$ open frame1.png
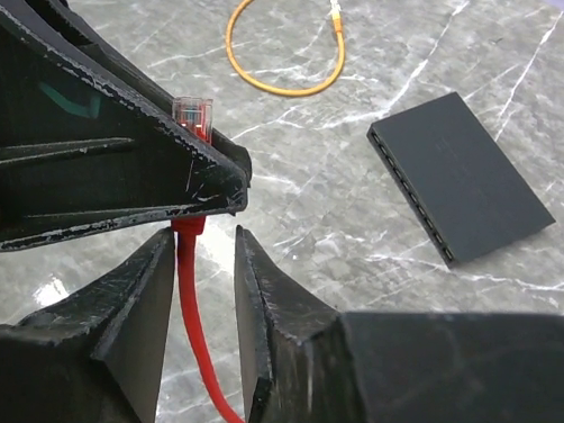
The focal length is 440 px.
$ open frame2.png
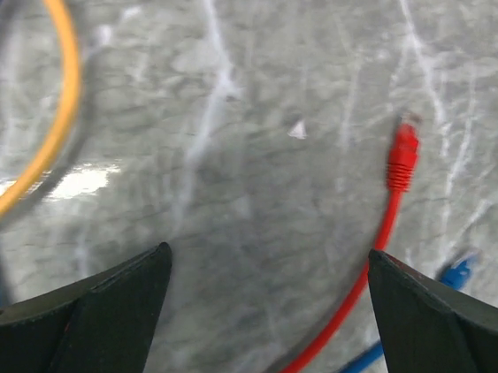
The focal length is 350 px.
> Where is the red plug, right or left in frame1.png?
left
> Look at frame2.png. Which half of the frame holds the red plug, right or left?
right
